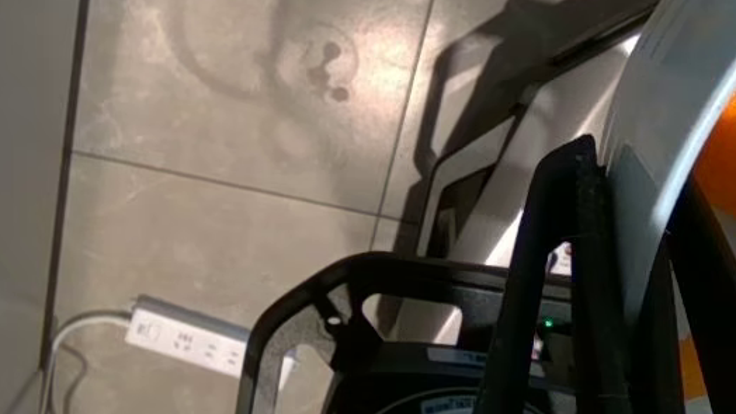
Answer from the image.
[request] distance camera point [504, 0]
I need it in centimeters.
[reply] 107.2
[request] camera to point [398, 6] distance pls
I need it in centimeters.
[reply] 108.0
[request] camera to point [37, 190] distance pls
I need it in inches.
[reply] 39.9
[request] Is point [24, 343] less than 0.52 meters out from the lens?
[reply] no
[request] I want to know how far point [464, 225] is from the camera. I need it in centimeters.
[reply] 94.1
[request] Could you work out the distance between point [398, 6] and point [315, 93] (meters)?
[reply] 0.146
